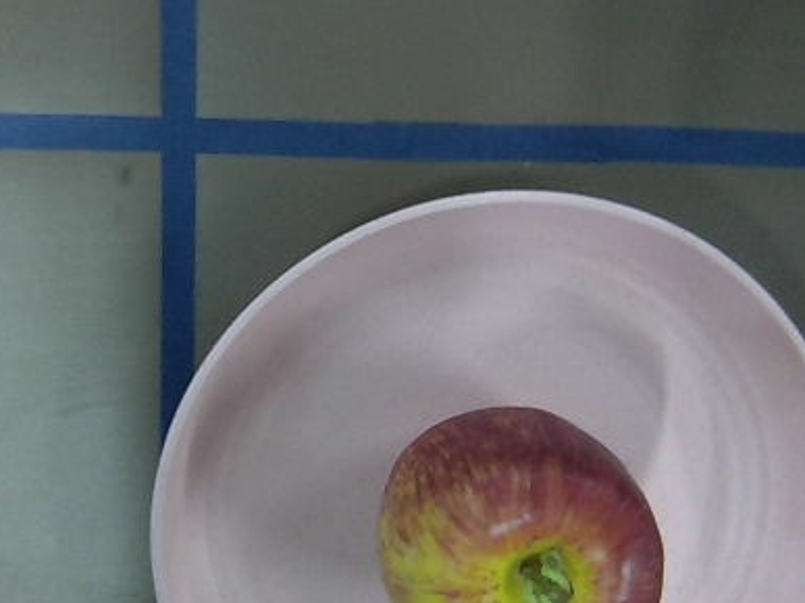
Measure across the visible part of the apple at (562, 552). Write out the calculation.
Physical span ≈ 6.8 cm
Endpoints: (379, 552), (662, 552)
Span in pixels = 662 - 379 = 283 px
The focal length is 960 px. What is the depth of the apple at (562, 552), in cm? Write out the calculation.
Depth = focal length × physical span / span in pixels = 960 × 6.8 / 283 = 23.1 cm
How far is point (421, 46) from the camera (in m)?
0.27
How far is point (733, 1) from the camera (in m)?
0.27
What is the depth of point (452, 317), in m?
0.28
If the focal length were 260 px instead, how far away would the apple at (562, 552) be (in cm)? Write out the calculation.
Depth = focal length × physical span / span in pixels = 260 × 6.8 / 283 = 6.2 cm
